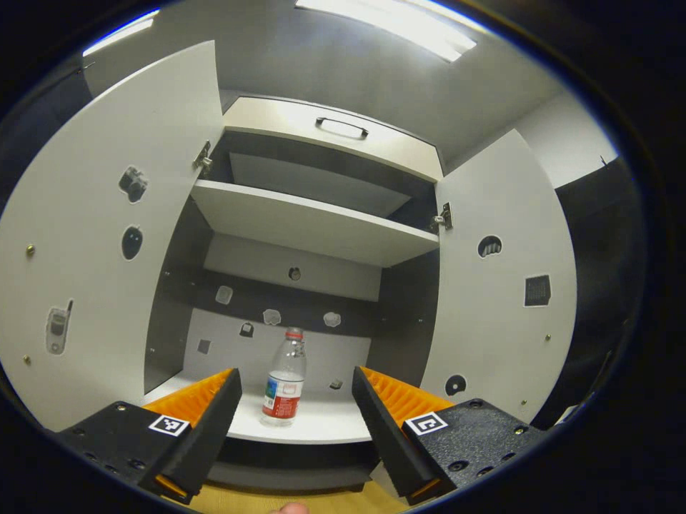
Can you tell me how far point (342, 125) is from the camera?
41.2 centimetres

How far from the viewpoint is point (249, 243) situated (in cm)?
54.5

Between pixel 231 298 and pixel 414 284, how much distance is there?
0.43m

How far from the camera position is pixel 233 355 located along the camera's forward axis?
18.64 inches

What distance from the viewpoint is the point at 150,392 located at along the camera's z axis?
22.3 cm

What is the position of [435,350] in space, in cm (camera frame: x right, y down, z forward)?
(17.1, 18.3, 35.0)

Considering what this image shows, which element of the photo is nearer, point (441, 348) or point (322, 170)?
point (441, 348)

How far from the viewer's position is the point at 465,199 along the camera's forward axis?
36.7 cm

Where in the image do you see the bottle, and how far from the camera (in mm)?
[284,378], 309 mm

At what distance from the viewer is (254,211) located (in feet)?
1.29

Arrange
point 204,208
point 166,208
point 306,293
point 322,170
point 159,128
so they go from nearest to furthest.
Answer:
1. point 159,128
2. point 166,208
3. point 204,208
4. point 322,170
5. point 306,293

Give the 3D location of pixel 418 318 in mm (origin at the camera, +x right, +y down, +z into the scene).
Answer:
(161, 142, 443)

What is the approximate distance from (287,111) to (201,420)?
0.54 m

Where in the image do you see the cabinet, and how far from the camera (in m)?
[336, 132], 0.400 m

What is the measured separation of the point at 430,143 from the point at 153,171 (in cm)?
59.4

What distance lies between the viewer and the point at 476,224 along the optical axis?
13.19 inches

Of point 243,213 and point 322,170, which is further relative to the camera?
point 322,170

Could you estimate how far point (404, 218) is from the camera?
580 millimetres

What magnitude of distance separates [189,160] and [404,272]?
51.5 cm
